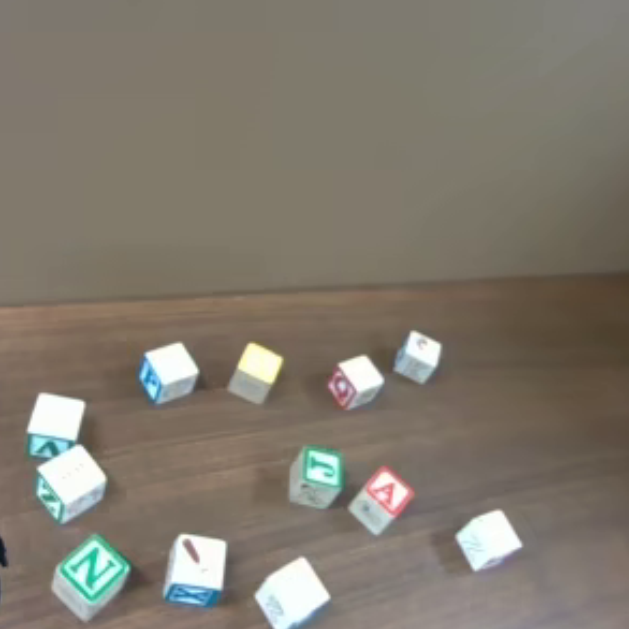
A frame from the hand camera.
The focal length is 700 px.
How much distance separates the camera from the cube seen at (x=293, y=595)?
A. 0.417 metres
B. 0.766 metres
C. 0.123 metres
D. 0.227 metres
A
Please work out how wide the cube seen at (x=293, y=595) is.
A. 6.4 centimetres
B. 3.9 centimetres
B
